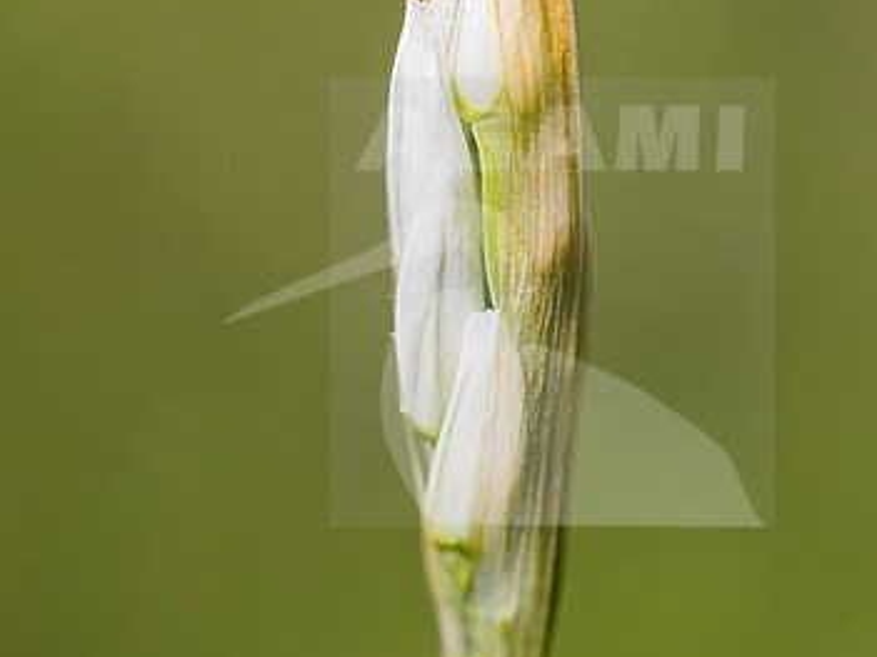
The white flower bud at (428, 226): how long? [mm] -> Around 14 mm, longest side.
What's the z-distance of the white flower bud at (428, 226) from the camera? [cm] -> It's about 7.4 cm away.
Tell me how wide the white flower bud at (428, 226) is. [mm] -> Looks like 3 mm.
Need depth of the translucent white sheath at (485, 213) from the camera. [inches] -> Somewhere near 2.9 in.
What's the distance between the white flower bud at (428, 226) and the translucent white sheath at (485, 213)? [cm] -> ~0.2 cm
